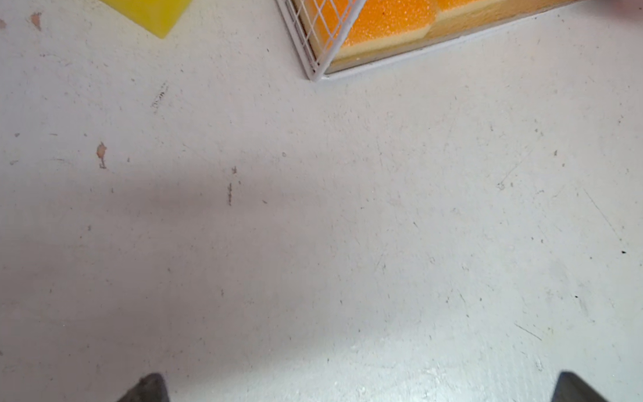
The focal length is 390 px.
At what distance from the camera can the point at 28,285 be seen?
170 mm

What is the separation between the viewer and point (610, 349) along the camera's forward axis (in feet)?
0.79

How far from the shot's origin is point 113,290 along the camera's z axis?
17.6 centimetres

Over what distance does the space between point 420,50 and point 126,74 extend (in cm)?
16.1

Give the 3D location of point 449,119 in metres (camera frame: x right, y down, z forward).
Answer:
(0.081, -0.048, 0.235)

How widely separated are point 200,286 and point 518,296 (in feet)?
0.59

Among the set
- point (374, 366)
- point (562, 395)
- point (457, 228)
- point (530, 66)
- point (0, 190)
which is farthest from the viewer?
point (530, 66)

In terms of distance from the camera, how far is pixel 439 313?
0.701 ft

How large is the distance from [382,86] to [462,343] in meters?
0.14

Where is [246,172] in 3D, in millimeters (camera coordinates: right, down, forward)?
(-36, -14, 198)

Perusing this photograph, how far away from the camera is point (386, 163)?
0.718 feet

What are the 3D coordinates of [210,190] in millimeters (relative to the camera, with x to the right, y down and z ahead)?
(-51, -5, 192)

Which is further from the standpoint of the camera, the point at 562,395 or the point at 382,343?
the point at 382,343

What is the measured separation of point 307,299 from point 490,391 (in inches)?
4.57

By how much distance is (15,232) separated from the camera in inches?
6.73

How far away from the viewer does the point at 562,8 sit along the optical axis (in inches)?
10.98

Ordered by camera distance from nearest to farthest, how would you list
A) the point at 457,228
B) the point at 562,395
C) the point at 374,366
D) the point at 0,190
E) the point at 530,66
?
1. the point at 562,395
2. the point at 0,190
3. the point at 374,366
4. the point at 457,228
5. the point at 530,66

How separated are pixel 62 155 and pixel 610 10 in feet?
1.29

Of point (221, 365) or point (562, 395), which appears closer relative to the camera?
point (562, 395)

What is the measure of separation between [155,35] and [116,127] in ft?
0.16

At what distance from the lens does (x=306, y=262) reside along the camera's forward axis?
199 millimetres

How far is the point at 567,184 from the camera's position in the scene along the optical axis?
253 mm

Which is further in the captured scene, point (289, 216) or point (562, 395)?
point (289, 216)
